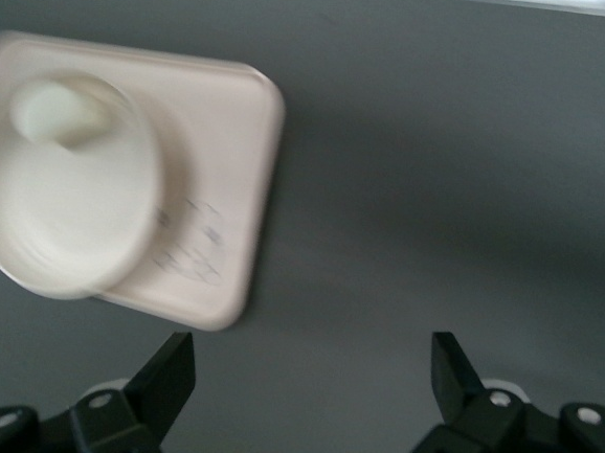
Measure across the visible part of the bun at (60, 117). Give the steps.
True size: about 5.1 cm
Opposite edges: (57, 144), (64, 85)
Apparent size = sqrt((64 - 57)^2 + (144 - 85)^2) = 59 px
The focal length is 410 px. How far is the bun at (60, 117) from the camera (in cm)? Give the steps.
Depth = focal length * true size / apparent size = 410 * 5.1 / 59 = 35.4 cm
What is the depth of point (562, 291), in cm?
29.4
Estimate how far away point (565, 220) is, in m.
0.294
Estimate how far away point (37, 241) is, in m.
0.374
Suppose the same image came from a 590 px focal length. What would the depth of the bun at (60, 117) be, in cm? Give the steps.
Depth = focal length * true size / apparent size = 590 * 5.1 / 59 = 51.0 cm
